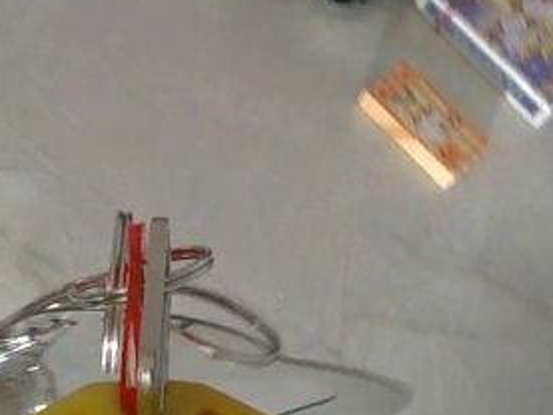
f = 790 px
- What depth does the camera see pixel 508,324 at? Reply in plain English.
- Roughly 15.1 in.
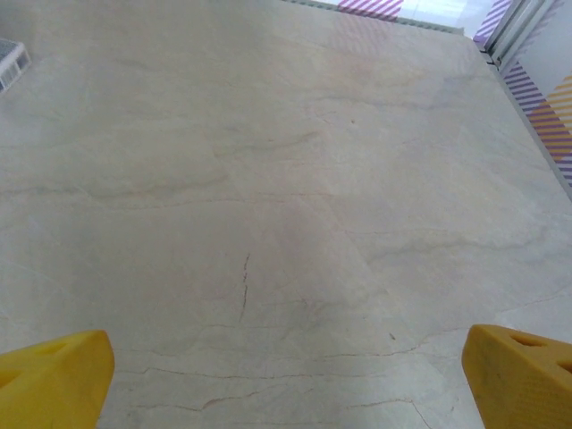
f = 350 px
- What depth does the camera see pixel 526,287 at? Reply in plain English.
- Roughly 10.0 in.
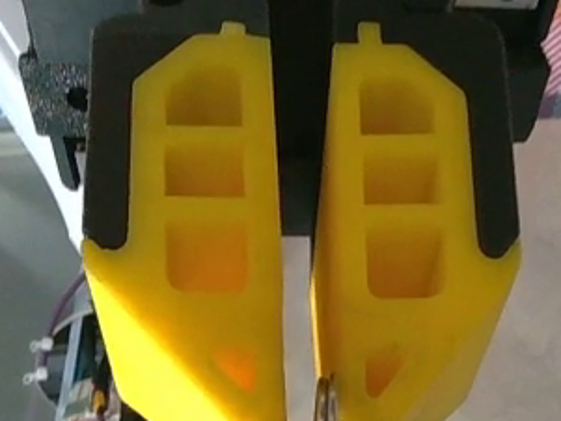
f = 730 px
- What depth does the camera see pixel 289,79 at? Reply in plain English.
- Roughly 5.4 in.
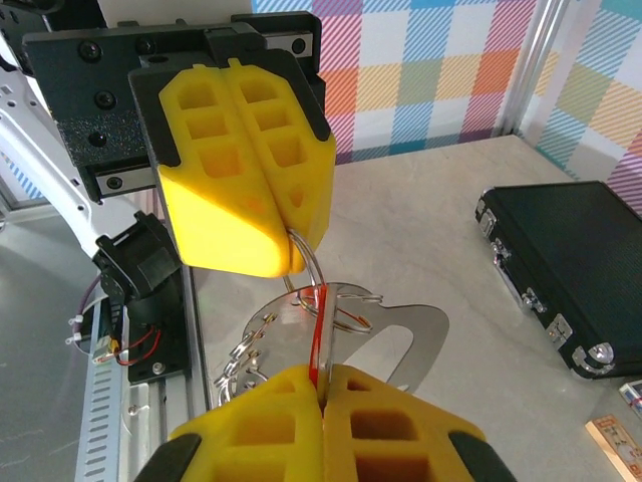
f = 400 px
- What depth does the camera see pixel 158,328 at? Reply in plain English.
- Roughly 19.2 in.
